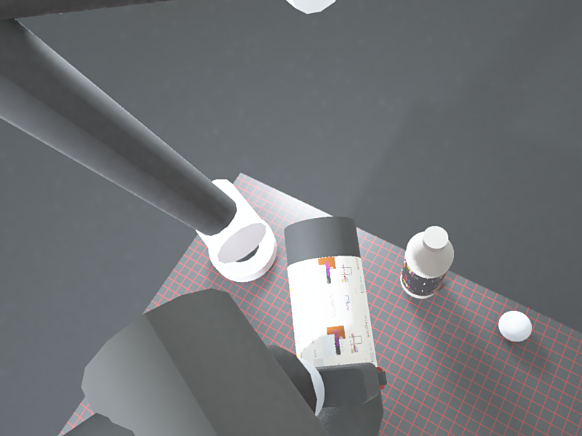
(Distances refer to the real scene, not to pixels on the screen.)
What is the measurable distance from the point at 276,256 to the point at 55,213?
1262 millimetres

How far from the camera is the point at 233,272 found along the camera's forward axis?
747 mm

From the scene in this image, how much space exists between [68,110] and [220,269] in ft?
1.427

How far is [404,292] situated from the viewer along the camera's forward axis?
2.389 ft

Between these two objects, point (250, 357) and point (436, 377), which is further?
point (436, 377)

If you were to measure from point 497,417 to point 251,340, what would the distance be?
543mm

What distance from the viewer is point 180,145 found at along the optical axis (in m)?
1.762

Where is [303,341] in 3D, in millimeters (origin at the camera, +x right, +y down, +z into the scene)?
(11, 117, 435)

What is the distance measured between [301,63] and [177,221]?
2.634ft

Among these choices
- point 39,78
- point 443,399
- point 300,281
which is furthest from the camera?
point 443,399

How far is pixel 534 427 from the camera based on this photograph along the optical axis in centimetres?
62.6

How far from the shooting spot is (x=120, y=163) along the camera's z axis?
427mm

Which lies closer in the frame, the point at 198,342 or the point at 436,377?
the point at 198,342

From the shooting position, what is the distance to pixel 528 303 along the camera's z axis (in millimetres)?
1340

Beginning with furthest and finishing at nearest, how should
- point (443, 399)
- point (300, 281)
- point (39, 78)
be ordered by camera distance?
1. point (443, 399)
2. point (300, 281)
3. point (39, 78)

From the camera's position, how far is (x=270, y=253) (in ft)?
2.471

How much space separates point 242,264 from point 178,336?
1.733ft

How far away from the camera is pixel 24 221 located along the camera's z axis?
1.720 meters

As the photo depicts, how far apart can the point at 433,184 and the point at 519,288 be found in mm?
418

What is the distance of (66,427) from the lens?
0.716 m

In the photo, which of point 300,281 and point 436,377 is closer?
point 300,281

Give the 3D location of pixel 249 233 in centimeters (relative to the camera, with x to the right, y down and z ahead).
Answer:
(-5.9, 2.2, 65.5)

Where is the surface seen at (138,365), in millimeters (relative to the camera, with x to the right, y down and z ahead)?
(-71, 69, 216)
